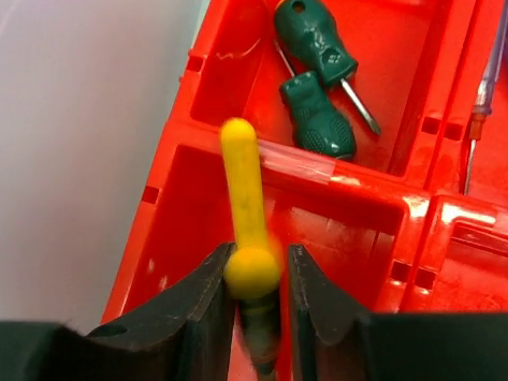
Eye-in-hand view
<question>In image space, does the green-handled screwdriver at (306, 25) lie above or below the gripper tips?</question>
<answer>Above.</answer>
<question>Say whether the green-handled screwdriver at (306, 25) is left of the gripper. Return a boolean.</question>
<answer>False</answer>
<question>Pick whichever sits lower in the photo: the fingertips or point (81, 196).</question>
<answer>The fingertips.</answer>
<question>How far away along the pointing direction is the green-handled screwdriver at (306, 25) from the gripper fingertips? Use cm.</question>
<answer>15.0 centimeters.</answer>
